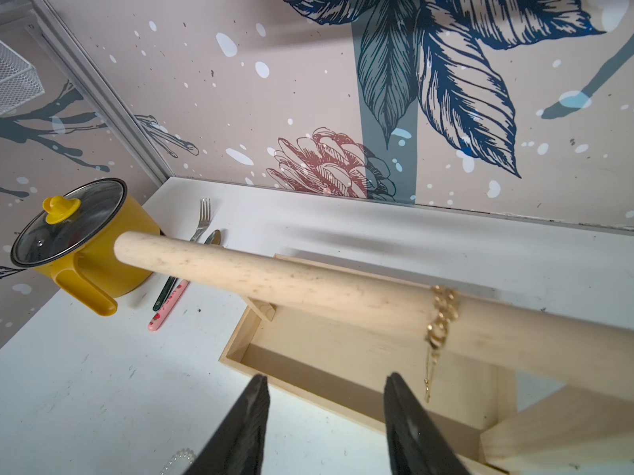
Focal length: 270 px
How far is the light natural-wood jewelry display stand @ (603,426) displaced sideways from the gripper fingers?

right by 9.8 cm

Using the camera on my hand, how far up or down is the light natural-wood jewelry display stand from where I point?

down by 1.1 cm

